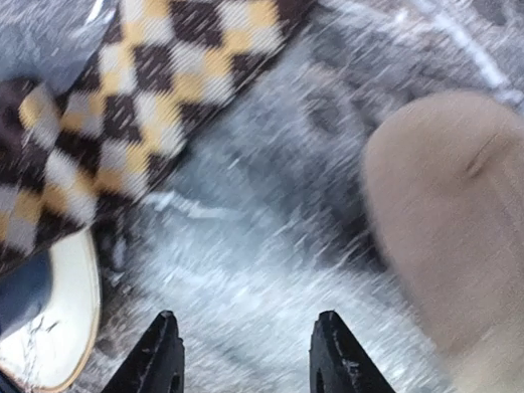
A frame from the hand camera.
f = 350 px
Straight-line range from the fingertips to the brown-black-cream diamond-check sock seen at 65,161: 0.105 m.
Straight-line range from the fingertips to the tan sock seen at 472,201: 0.097 m.
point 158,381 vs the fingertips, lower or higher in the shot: Lower.
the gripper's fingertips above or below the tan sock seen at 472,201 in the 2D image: Below.
